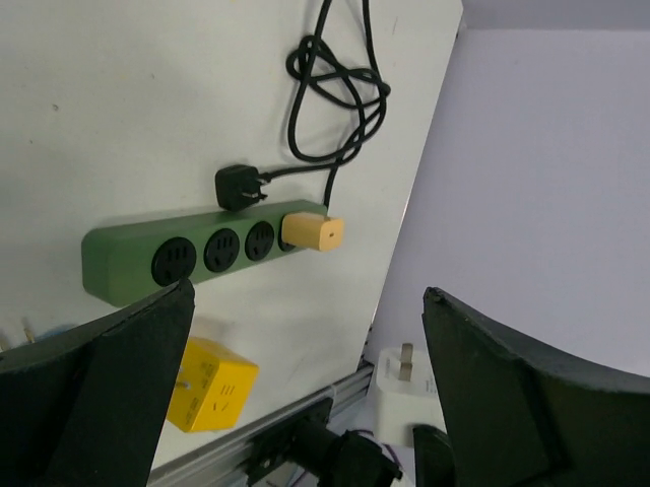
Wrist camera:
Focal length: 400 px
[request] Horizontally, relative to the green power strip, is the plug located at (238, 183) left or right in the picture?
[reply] right
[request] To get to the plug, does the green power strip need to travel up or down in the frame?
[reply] up
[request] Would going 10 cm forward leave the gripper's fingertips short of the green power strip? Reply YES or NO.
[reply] NO
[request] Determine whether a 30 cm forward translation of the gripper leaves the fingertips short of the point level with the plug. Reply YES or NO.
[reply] NO
